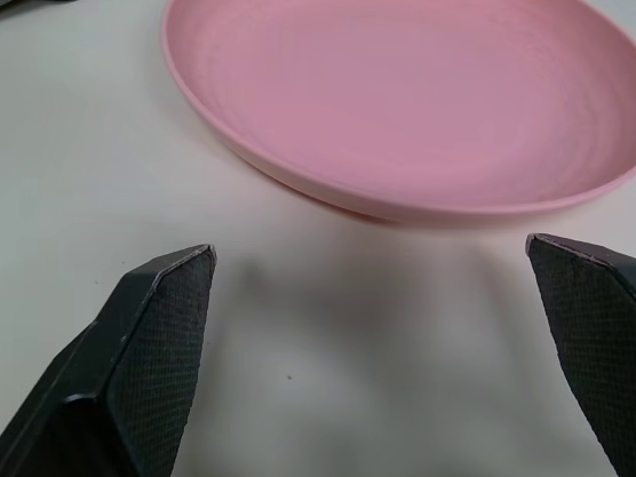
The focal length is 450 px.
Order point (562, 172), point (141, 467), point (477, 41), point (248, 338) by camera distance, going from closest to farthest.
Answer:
1. point (141, 467)
2. point (248, 338)
3. point (562, 172)
4. point (477, 41)

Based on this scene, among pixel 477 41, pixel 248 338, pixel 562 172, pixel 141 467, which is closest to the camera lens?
pixel 141 467

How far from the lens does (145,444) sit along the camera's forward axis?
66mm

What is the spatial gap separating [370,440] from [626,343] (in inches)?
2.30

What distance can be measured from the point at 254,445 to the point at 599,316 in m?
0.07

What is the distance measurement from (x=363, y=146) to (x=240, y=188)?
4.9cm

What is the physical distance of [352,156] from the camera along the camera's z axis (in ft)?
0.54

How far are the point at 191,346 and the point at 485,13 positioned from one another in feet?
0.76

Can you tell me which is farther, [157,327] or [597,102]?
[597,102]

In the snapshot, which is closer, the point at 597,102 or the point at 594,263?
the point at 594,263

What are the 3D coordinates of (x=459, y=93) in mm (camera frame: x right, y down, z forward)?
(63, -65, 199)

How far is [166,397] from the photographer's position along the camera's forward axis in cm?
7.4

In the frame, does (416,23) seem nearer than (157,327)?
No

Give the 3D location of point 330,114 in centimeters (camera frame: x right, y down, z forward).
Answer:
(0.5, -4.8, 17.7)

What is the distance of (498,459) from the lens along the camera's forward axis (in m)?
0.10

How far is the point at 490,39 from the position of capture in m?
0.23

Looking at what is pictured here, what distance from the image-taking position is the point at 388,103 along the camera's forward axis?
186 millimetres

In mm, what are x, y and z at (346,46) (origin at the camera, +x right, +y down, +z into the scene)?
(13, -90, 209)

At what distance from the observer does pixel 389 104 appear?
186mm

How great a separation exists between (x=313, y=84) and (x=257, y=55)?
0.095 ft

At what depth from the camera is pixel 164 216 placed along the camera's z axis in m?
0.14

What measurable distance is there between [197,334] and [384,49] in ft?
0.56

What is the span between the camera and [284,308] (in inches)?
4.85
